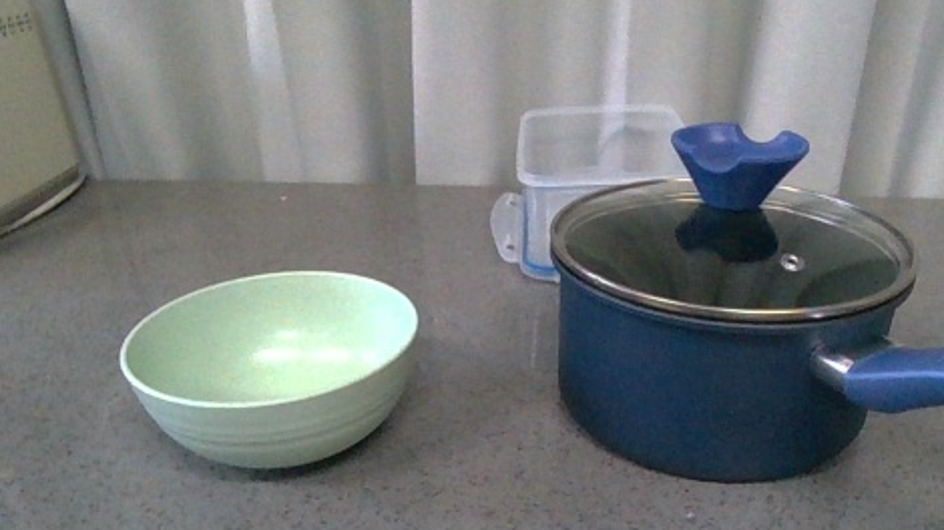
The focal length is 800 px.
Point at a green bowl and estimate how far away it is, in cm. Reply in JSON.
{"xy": [270, 368], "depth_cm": 43.3}
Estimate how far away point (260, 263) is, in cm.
59.7
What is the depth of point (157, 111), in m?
0.743
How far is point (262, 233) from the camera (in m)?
0.651
